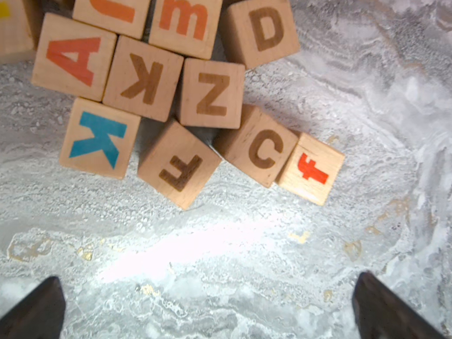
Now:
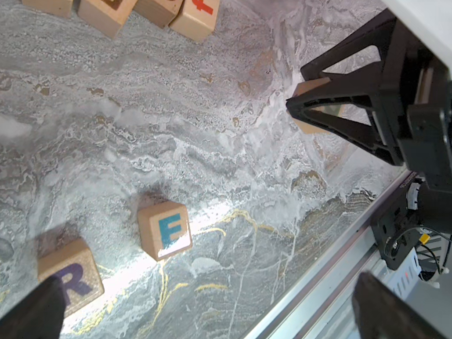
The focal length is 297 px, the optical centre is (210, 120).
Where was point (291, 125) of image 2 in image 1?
[412, 301]
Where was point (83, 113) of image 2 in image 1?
[128, 282]
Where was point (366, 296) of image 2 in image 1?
on the gripper
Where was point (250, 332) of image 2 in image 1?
out of view
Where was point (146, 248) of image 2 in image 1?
out of view
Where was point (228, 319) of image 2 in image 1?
out of view
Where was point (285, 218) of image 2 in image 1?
out of view
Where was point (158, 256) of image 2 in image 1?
out of view
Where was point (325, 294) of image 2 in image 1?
out of view
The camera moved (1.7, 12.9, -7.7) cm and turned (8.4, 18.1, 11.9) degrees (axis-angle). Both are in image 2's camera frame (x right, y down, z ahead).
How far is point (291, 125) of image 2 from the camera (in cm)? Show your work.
In image 1: (412, 301)
Lens distortion: small, but non-square pixels can throw off triangulation
Depth by eye: about 31.7 cm
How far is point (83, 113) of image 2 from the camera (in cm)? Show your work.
In image 1: (128, 282)
Lens distortion: small, but non-square pixels can throw off triangulation
Depth by eye: about 21.4 cm
